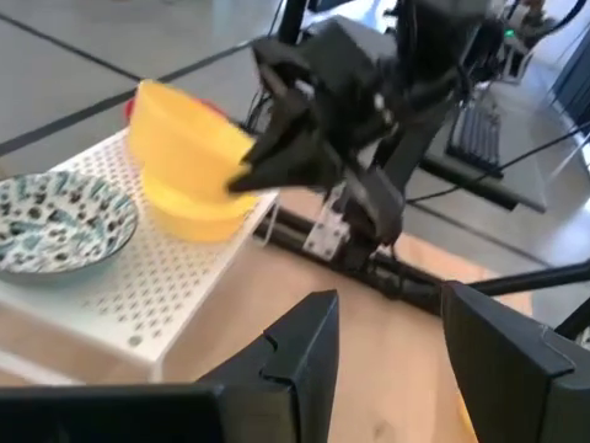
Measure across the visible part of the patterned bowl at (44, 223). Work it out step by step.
Physical size ≈ 8.7 cm
Opposite edges: (43, 174), (48, 273)
Size in the image = √((48 − 43)² + (273 − 174)²) = 99 px
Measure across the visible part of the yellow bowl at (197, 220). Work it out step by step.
Physical size ≈ 8.8 cm
Opposite edges: (149, 202), (241, 222)
Size in the image = √((241 − 149)² + (222 − 202)²) = 94 px
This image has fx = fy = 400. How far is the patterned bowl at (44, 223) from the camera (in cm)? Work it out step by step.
Depth = focal length × physical size / size in the image = 400 × 8.7 / 99 = 35.2 cm
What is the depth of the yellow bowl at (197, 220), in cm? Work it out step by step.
Depth = focal length × physical size / size in the image = 400 × 8.8 / 94 = 37.4 cm
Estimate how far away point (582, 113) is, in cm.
457.2
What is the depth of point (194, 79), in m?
2.835
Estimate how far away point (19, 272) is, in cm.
28.1
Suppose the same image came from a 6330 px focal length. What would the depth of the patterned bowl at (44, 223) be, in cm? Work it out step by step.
Depth = focal length × physical size / size in the image = 6330 × 8.7 / 99 = 556.3 cm
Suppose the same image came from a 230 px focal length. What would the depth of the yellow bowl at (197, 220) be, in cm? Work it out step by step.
Depth = focal length × physical size / size in the image = 230 × 8.8 / 94 = 21.5 cm
